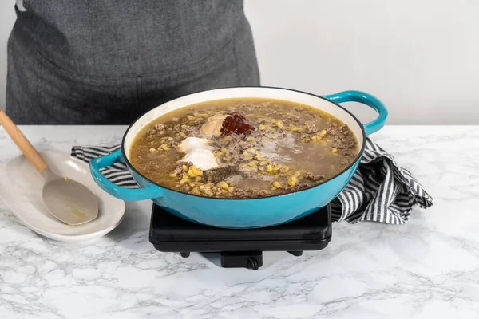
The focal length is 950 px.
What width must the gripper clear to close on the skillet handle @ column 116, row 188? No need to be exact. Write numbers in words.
five centimetres
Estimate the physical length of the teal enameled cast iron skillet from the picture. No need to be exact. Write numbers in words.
thirty-four centimetres
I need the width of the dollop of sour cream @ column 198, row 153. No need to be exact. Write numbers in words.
four centimetres
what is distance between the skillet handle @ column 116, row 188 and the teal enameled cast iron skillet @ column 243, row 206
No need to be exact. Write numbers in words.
sixteen centimetres
